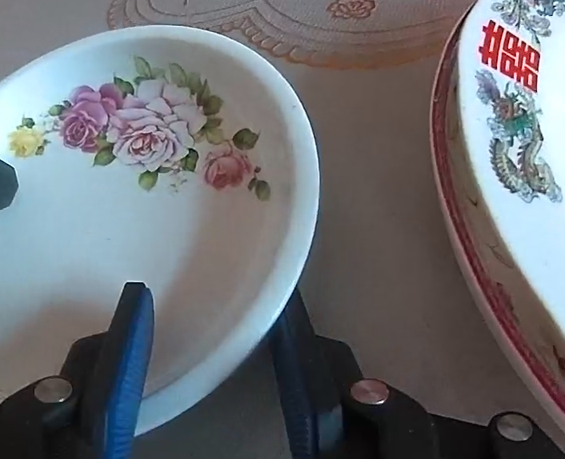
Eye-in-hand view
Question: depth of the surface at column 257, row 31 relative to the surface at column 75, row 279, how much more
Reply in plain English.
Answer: Around 6.1 cm, I think.

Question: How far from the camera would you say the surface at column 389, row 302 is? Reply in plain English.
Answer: The surface at column 389, row 302 sits about 13.0 cm away.

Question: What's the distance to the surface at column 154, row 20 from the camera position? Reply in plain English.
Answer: Somewhere near 23.1 cm.

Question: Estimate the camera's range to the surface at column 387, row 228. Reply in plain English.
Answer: It's about 14.3 cm away.

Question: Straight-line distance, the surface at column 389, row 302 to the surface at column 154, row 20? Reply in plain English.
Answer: Looks like 18.7 cm.

